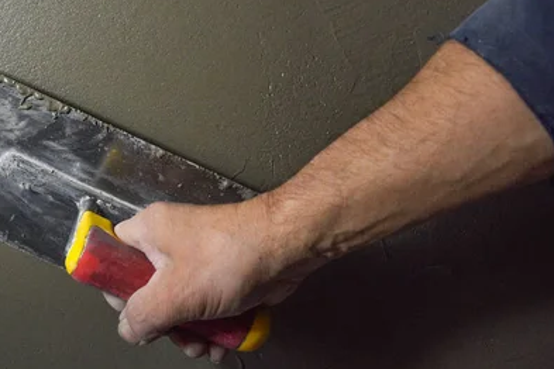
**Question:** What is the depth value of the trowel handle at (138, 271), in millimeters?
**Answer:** The trowel handle at (138, 271) sits about 505 mm away.

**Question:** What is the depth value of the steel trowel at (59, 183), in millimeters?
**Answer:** The steel trowel at (59, 183) sits about 573 mm away.

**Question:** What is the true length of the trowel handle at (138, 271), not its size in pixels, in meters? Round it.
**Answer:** Estimated 0.13 m.

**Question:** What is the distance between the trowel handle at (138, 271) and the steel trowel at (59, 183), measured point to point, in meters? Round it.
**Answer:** The distance is about 0.10 m.

